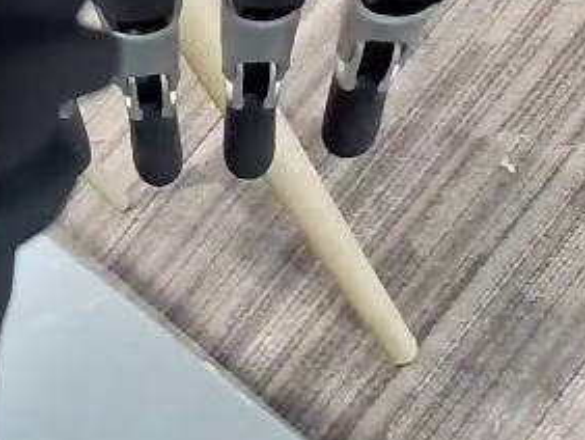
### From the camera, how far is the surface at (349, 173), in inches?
25 inches

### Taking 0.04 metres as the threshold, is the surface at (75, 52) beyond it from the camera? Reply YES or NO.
YES

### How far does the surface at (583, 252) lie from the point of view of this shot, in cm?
49 centimetres

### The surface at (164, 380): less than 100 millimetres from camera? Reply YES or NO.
NO

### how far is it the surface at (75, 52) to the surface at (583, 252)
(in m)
0.48 metres

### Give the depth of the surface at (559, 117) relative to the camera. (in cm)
57 centimetres

